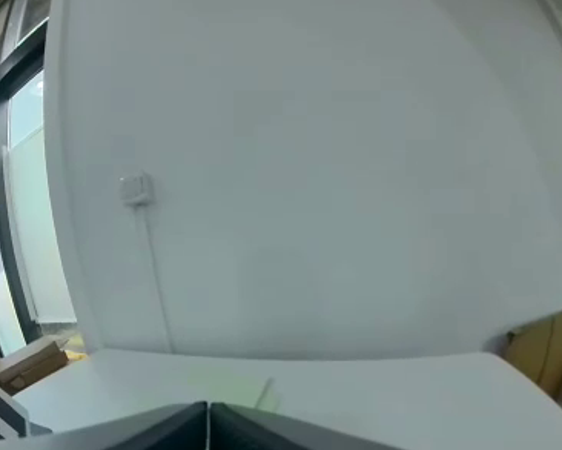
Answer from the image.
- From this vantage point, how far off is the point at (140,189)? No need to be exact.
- 23 in
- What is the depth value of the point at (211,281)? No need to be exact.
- 23 in
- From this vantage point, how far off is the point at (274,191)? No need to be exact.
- 24 in
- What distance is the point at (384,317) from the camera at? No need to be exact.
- 23 in
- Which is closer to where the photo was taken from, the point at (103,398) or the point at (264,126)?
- the point at (103,398)
